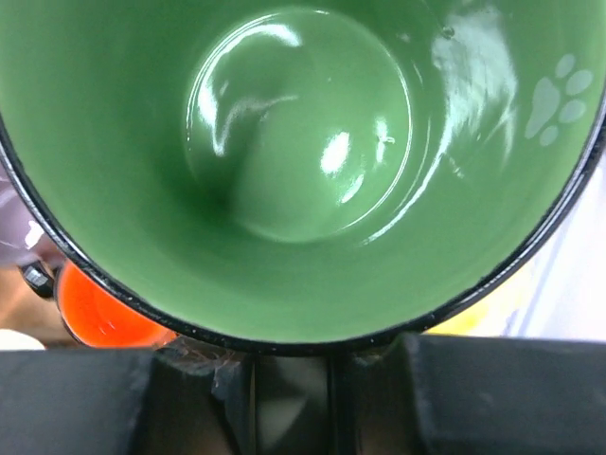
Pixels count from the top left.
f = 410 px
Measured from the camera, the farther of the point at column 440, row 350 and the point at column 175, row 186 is the point at column 175, row 186.
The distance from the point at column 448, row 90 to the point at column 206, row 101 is 8.6 centimetres.
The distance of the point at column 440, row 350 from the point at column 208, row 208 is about 12.2 centimetres.
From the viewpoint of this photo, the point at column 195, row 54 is 14.4 centimetres away.
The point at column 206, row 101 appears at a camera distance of 15.3 centimetres.
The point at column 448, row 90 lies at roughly 13.0 centimetres from the camera.
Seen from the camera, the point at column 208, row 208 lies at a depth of 14.6 centimetres.
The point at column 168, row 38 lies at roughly 13.0 centimetres from the camera.
